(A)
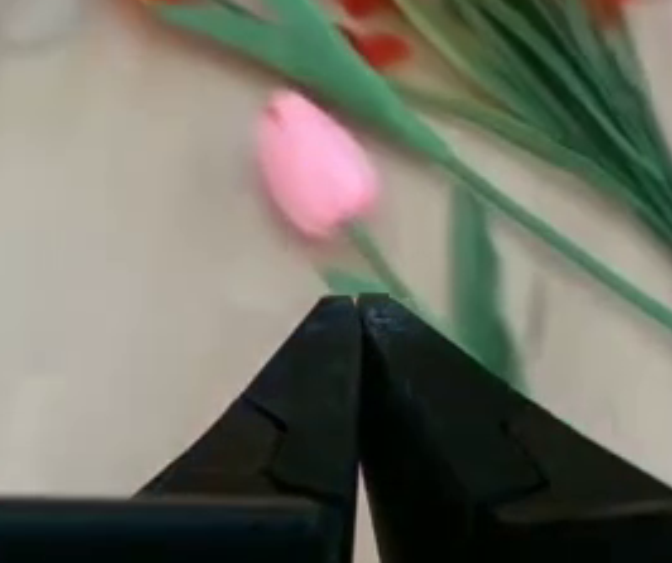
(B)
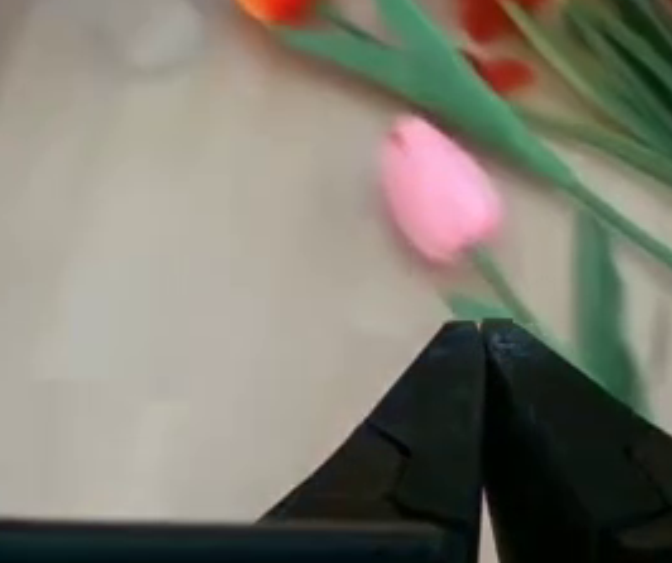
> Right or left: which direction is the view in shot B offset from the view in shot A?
Left.
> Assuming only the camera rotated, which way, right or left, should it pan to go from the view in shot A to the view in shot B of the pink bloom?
Left.
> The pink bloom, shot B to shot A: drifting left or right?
Left.
